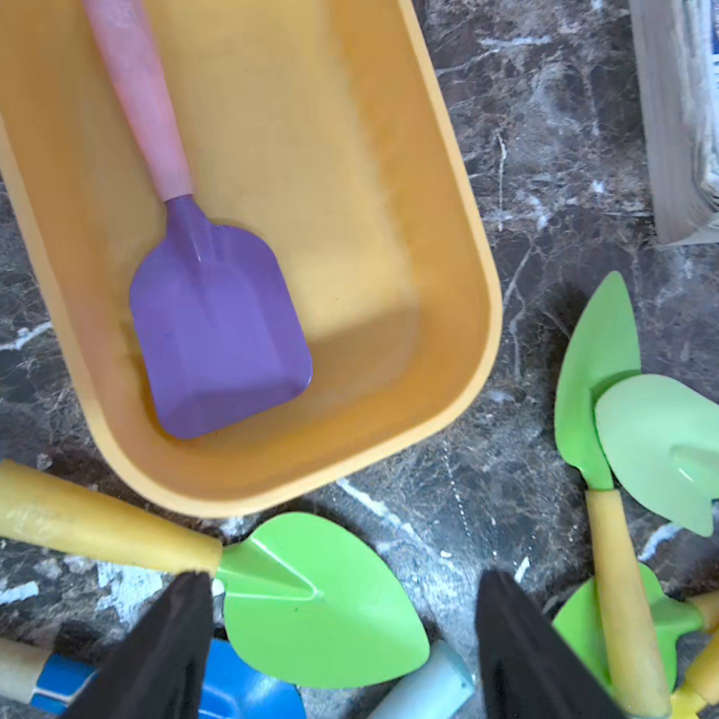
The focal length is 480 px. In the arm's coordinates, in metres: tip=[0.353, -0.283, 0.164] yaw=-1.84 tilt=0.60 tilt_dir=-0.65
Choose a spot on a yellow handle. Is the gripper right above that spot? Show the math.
Yellow handle: pixel (94, 522)
Going straight down, the gripper lands at: (288, 489)
Error right in the image ≈ -0.073 m
Error up in the image ≈ -0.016 m
Image right, in the arm's axes = (cos(yaw), sin(yaw)) = (cos(-1.84), sin(-1.84)) = (-0.266, -0.964)
Image up, in the arm's axes = (-sin(yaw), cos(yaw)) = (0.964, -0.266)
Move = error right × image right + error up × image up = -0.073 × (-0.266, -0.964) + (-0.016) × (0.964, -0.266) = (0.004, 0.075) m
Goal = tip + move = (0.353, -0.283) + (0.004, 0.075) = (0.357, -0.208) m
Distance to move = √(0.004² + 0.075²) = 0.075 m
Lined up (within 0.02 m)? 0.075 ≥ 0.02, so no
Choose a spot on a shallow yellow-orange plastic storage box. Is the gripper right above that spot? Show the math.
Shallow yellow-orange plastic storage box: pixel (304, 117)
Going straight down, the gripper lands at: (288, 489)
Error right in the image ≈ 0.015 m
Error up in the image ≈ 0.161 m
Image right, in the arm's axes = (cos(yaw), sin(yaw)) = (cos(-1.84), sin(-1.84)) = (-0.266, -0.964)
Image up, in the arm's axes = (-sin(yaw), cos(yaw)) = (0.964, -0.266)
Move = error right × image right + error up × image up = 0.015 × (-0.266, -0.964) + 0.161 × (0.964, -0.266) = (0.151, -0.057) m
Goal = tip + move = (0.353, -0.283) + (0.151, -0.057) = (0.504, -0.340) m
Distance to move = √(0.151² + (-0.057)²) = 0.161 m
Lined up (within 0.02 m)? 0.161 ≥ 0.02, so no
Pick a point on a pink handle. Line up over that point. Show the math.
Pink handle: pixel (137, 77)
Going straight down, the gripper lands at: (288, 489)
Error right in the image ≈ -0.061 m
Error up in the image ≈ 0.161 m
Image right, in the arm's axes = (cos(yaw), sin(yaw)) = (cos(-1.84), sin(-1.84)) = (-0.266, -0.964)
Image up, in the arm's axes = (-sin(yaw), cos(yaw)) = (0.964, -0.266)
Move = error right × image right + error up × image up = -0.061 × (-0.266, -0.964) + 0.161 × (0.964, -0.266) = (0.171, 0.016) m
Goal = tip + move = (0.353, -0.283) + (0.171, 0.016) = (0.524, -0.267) m
Distance to move = √(0.171² + 0.016²) = 0.172 m
Lined up already (within 0.02 m)? 0.172 ≥ 0.02, so no
